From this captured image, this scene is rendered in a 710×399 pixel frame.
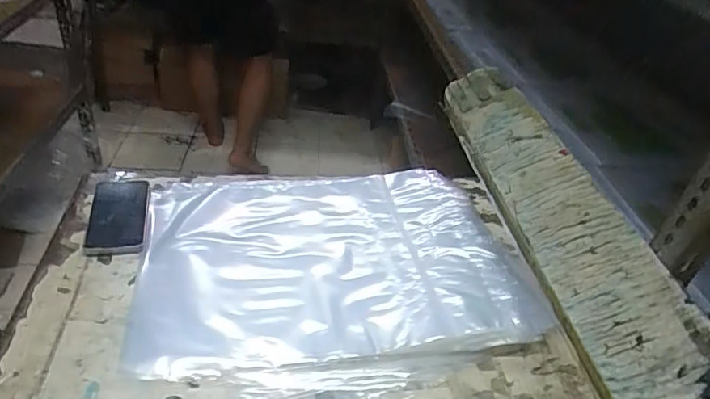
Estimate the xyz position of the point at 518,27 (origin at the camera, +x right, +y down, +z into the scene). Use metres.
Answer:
(0.433, -0.457, 1.380)

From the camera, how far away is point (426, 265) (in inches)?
29.03

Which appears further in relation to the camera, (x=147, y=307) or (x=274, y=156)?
(x=274, y=156)

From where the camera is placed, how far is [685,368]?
145mm

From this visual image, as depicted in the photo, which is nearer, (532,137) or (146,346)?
(532,137)

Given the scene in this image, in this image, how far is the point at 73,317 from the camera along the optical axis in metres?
0.625

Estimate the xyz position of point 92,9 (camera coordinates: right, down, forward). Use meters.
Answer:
(-1.108, -0.804, 2.201)

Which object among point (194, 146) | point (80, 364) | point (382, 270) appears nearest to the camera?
point (80, 364)

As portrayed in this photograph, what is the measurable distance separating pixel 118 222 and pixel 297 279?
0.272 metres

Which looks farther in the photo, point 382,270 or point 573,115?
point 573,115

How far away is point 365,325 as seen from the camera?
0.652 meters

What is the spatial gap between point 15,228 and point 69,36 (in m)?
0.698

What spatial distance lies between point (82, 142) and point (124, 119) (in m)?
0.423

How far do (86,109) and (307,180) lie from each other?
1436 millimetres

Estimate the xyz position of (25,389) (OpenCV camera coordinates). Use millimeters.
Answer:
(-344, 199, 545)

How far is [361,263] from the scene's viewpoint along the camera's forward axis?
0.742 m

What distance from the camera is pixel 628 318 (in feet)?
0.533

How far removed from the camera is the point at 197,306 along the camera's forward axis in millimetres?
656

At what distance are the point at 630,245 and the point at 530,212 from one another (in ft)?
0.137

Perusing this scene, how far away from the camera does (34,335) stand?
60.0cm

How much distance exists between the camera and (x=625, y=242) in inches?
7.04

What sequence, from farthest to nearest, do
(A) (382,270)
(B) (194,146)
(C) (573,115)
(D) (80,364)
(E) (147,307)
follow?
(B) (194,146) > (C) (573,115) > (A) (382,270) > (E) (147,307) > (D) (80,364)

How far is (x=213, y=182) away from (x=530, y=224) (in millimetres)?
723
